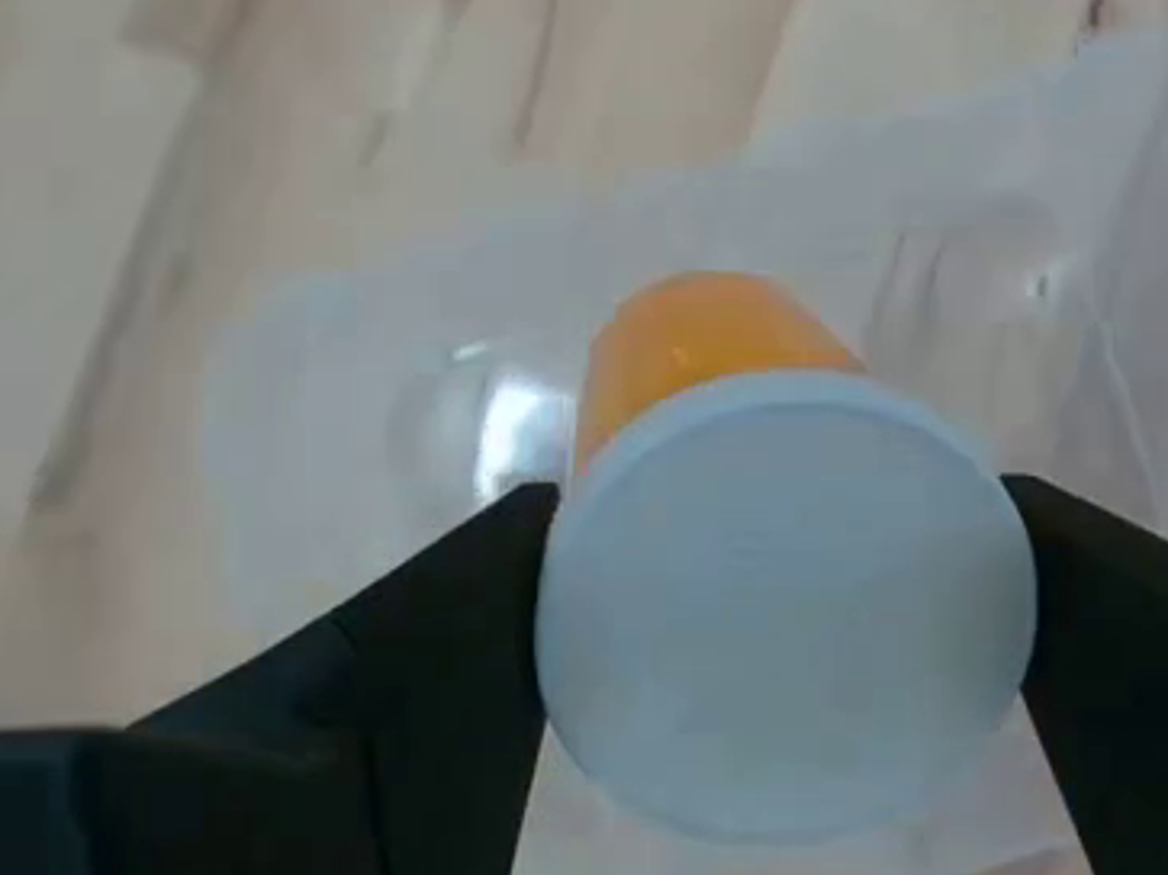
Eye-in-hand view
the white cap observed depth (m) = 0.09
true width of the white cap (m) = 0.04
